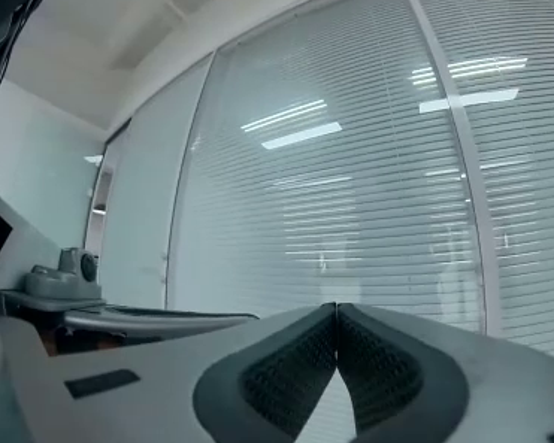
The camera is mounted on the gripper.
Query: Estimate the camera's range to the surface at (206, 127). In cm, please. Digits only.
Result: 93.6
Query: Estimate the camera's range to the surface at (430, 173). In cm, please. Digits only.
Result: 40.7
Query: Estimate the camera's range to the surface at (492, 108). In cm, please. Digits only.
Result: 32.3
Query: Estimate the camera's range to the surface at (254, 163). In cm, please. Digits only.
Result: 72.5
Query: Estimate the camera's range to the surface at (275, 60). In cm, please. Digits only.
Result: 78.8
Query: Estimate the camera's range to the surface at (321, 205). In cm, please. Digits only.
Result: 55.9
